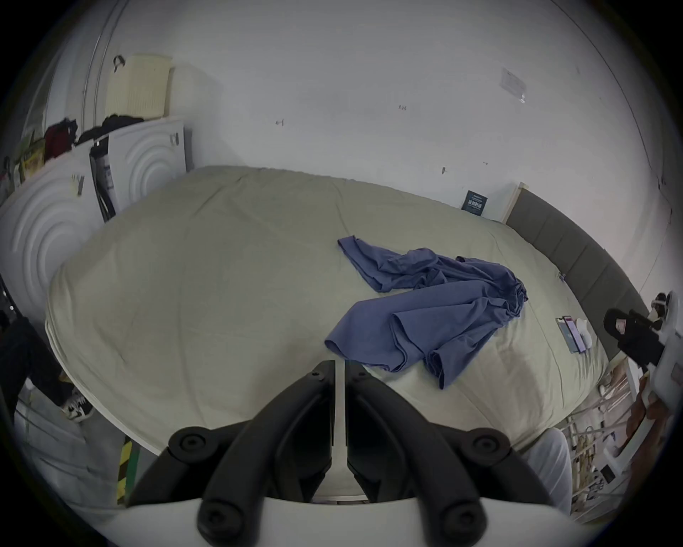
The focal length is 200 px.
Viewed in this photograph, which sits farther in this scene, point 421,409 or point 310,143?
point 310,143

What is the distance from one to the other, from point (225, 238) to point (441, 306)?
473mm

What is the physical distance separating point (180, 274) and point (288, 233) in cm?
25.4

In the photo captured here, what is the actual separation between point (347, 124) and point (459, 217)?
2.490 feet

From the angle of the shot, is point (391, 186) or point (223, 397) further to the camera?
point (391, 186)

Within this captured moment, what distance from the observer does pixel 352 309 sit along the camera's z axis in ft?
1.06

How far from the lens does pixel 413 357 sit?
0.27 m

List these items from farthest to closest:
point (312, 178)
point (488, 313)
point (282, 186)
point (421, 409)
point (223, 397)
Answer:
point (312, 178), point (282, 186), point (488, 313), point (421, 409), point (223, 397)

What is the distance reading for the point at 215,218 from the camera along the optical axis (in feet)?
1.49

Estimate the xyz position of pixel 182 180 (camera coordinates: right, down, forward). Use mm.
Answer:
(-706, -419, 652)

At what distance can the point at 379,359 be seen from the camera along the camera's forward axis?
0.876 ft

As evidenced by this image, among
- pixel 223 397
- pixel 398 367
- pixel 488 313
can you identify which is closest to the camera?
pixel 223 397

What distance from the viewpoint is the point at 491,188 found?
3.413ft

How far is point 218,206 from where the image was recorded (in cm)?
50.8

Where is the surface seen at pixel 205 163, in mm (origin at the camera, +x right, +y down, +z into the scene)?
(-897, -724, 1002)

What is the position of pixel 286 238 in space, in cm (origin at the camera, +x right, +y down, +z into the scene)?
(-12.3, -8.0, 43.9)

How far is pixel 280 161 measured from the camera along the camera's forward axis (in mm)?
1026

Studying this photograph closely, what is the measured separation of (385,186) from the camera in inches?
38.79

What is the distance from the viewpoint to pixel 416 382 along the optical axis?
0.25 metres

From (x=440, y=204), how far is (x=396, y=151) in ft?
1.26

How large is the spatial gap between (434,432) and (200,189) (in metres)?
0.85

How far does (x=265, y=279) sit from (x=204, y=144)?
126.0 centimetres
